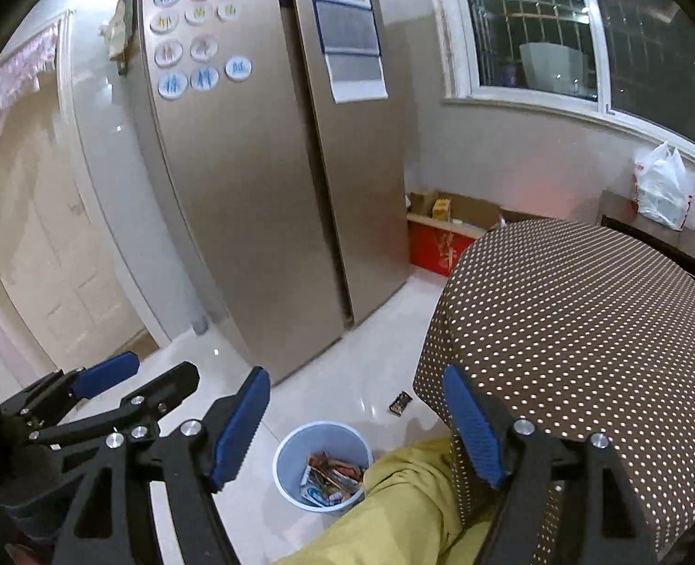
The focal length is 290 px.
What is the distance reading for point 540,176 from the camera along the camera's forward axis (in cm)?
104.8

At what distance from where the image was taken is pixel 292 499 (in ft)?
1.63

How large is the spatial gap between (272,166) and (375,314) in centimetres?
84.4

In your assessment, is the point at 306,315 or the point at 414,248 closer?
the point at 306,315

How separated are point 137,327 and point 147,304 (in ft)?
1.45

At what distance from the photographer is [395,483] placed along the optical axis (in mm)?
344

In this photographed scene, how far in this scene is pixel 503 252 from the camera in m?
0.39

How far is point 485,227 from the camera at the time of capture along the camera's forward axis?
1.37 meters

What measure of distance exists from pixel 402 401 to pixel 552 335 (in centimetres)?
79.8

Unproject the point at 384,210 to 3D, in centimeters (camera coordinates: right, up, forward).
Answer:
(15.4, 30.4, 118.1)

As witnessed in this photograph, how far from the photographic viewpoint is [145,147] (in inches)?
31.82

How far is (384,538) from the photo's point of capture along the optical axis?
24.9cm

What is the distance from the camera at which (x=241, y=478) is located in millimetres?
759

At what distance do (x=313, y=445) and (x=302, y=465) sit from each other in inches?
2.70

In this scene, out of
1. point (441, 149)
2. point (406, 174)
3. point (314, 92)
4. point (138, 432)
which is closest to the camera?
point (138, 432)

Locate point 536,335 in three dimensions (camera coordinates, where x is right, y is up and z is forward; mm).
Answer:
(197, -54, 250)

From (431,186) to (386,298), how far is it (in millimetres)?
712

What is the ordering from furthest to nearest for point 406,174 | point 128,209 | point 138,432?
point 406,174, point 128,209, point 138,432

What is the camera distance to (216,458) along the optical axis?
0.206 feet

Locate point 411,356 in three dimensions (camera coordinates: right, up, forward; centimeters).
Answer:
(26.0, -30.0, 111.7)

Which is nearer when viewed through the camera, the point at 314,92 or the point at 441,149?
the point at 314,92

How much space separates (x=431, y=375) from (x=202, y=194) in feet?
2.21

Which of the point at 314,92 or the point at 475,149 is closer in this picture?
the point at 314,92
